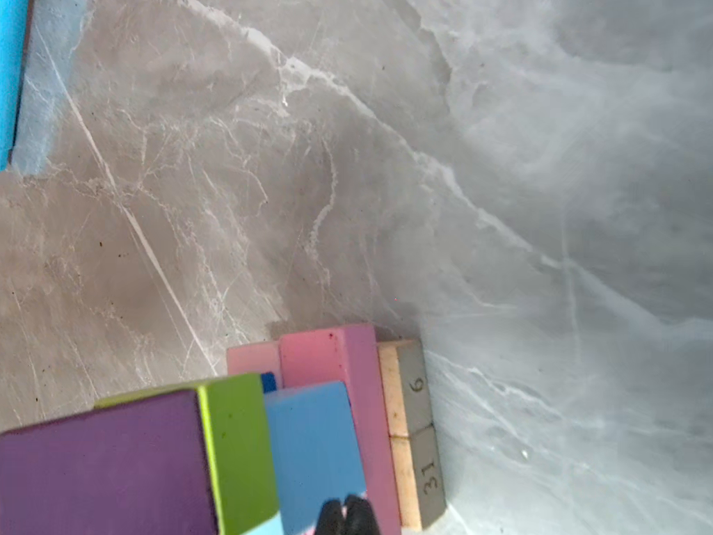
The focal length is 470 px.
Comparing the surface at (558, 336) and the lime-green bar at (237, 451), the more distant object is the surface at (558, 336).
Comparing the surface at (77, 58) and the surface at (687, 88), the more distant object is the surface at (77, 58).
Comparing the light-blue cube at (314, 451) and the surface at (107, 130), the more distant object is the surface at (107, 130).
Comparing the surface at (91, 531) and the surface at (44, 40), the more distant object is the surface at (44, 40).
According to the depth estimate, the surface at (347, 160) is seventeen centimetres from the camera.
